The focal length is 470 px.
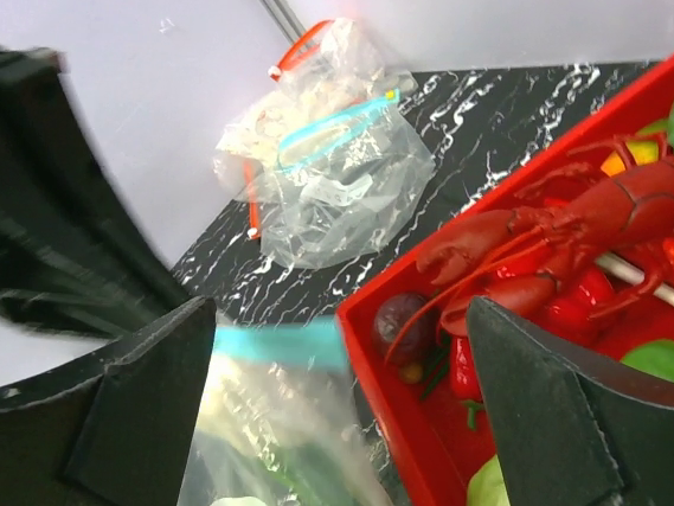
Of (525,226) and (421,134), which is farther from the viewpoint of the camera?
(421,134)

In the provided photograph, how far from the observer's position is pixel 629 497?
0.067 metres

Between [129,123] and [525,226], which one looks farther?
[129,123]

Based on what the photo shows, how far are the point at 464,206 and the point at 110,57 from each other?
23.94 inches

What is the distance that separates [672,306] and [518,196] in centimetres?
13.5

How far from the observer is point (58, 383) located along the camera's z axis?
82mm

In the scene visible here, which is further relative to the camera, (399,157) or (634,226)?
(399,157)

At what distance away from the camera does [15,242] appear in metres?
0.177

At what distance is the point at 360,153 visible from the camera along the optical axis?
23.77 inches

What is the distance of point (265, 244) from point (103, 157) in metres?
0.358

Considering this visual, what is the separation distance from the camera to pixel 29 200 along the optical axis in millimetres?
159

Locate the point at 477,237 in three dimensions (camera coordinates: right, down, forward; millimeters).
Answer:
(108, -12, 352)

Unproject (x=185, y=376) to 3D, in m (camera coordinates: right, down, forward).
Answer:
(-0.040, 0.032, 0.122)

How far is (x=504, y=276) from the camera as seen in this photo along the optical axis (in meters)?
0.337

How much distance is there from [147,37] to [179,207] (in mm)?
293

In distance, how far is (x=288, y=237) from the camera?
0.605 meters

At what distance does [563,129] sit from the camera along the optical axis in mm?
510

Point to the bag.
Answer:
[276, 437]

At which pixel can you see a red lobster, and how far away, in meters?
(590, 211), 0.313 meters
